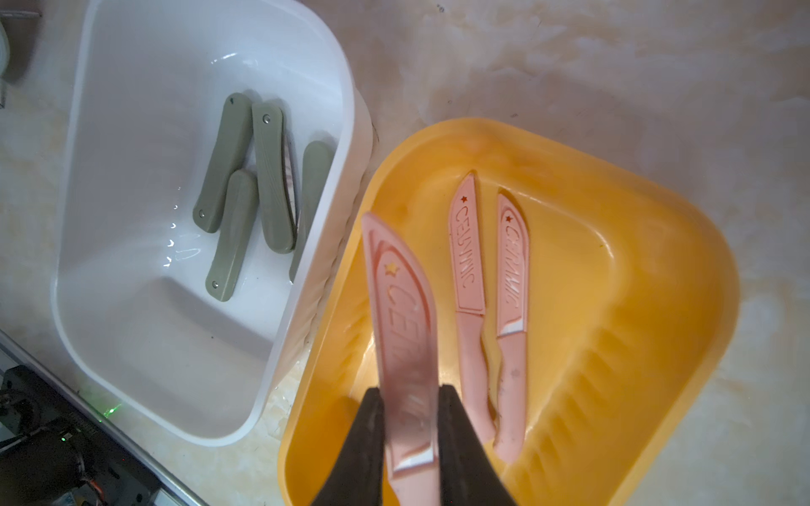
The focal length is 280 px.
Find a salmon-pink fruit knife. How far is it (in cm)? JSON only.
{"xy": [401, 306], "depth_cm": 9.1}
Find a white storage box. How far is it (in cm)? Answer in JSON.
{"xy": [131, 131], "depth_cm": 19.2}
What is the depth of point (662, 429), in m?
0.124
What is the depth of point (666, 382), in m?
0.129
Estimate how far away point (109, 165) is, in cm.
18.9
